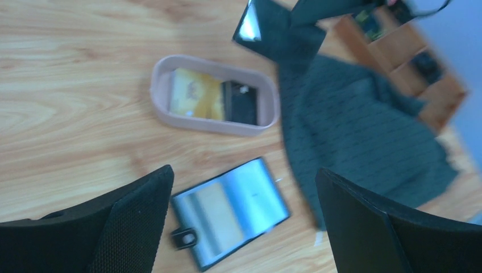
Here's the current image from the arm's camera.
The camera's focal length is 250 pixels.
end effector approach distance the pink tray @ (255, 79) = 10.2 inches.
sideways move to the pink tray = Right: 0.5 inches.
